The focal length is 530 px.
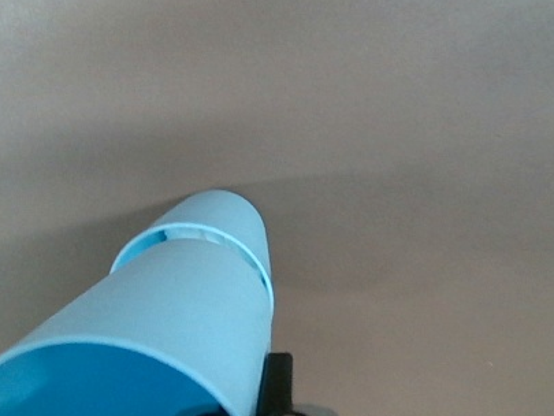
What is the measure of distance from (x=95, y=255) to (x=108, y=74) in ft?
0.35

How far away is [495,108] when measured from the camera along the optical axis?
0.29 meters

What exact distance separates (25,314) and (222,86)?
191mm

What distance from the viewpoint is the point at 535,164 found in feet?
0.97

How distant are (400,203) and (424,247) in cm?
3.2

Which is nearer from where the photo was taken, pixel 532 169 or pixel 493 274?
pixel 532 169

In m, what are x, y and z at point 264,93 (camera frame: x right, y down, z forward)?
(-0.007, -0.063, 0.291)

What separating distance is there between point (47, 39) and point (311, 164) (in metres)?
0.16

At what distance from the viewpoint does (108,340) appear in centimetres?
11.4

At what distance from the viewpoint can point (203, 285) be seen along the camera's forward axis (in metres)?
0.15

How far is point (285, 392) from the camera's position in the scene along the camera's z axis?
0.449 ft

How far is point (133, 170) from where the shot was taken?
1.006 ft

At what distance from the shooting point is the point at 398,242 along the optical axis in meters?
0.32

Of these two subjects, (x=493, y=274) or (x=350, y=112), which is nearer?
(x=350, y=112)

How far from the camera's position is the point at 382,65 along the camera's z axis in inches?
11.12

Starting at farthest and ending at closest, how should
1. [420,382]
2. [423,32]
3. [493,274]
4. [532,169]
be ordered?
1. [420,382]
2. [493,274]
3. [532,169]
4. [423,32]

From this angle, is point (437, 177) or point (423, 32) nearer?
point (423, 32)

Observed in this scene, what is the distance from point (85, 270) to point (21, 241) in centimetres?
4.2

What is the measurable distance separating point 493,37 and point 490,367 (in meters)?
0.21

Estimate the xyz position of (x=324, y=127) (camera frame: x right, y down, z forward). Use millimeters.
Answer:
(27, -45, 295)

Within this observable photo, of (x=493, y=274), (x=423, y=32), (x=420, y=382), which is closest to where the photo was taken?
(x=423, y=32)

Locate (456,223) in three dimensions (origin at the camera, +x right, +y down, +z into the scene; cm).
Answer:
(10.6, 0.9, 30.9)

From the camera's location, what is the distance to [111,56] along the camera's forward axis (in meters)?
0.29
